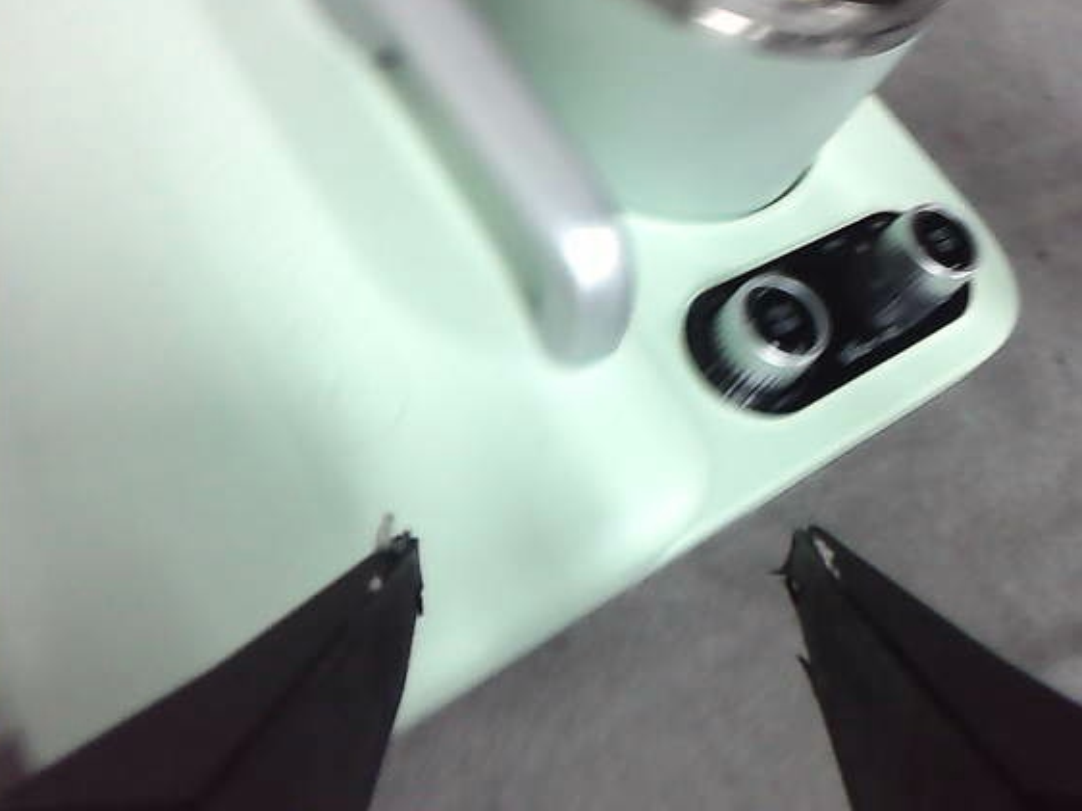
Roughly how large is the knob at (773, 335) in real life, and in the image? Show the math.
Actual size ≈ 3.8 cm
Endpoints: (761, 274), (783, 386)
Size in the image = √((783 − 761)² + (386 − 274)²) = 114 px
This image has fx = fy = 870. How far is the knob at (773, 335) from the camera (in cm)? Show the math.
Distance = focal length × actual size / size in the image = 870 × 3.8 / 114 = 29.0 cm
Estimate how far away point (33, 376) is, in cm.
19.1
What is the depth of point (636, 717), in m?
0.283
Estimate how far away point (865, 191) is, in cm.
34.3
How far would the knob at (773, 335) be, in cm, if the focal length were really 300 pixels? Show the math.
Distance = focal length × actual size / size in the image = 300 × 3.8 / 114 = 10.0 cm
